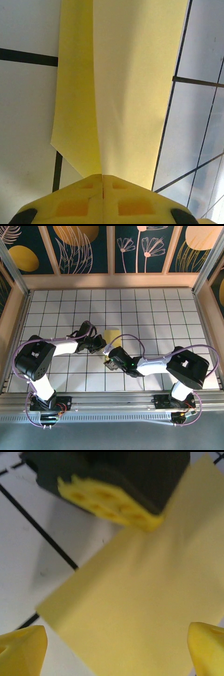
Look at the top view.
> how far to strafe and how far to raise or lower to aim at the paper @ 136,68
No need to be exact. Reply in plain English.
22 millimetres to the right and 36 millimetres up should do it.
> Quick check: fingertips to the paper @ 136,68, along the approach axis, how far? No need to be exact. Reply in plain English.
That'd be 57 millimetres.
